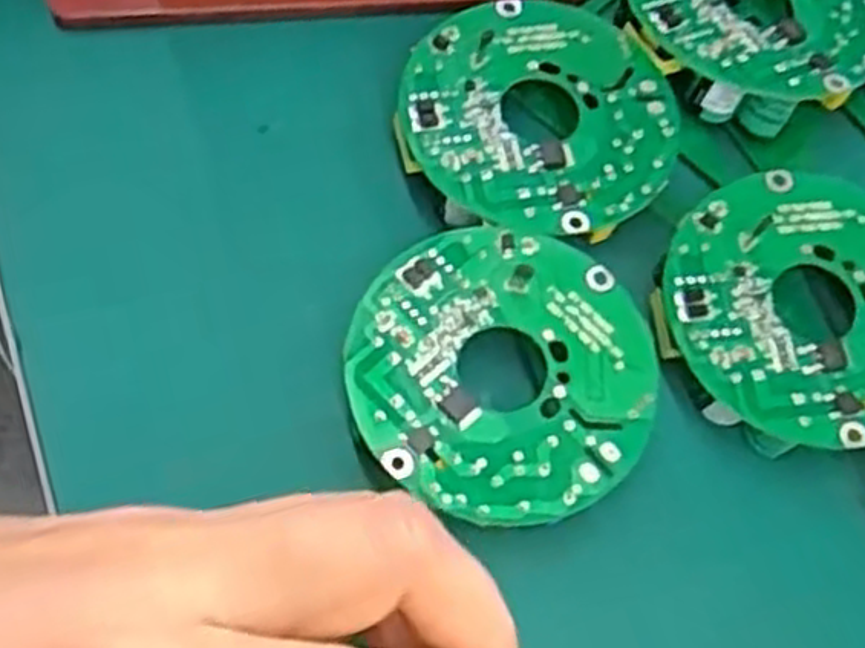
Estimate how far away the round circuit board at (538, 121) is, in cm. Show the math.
Edge pixels: (395, 121), (679, 121)
Actual span ≈ 6.8 cm
Span in pixels = 679 - 395 = 284 px
Focal length ≈ 1040 px
Distance = focal length * actual span / span in pixels = 1040 * 6.8 / 284 = 24.9 cm
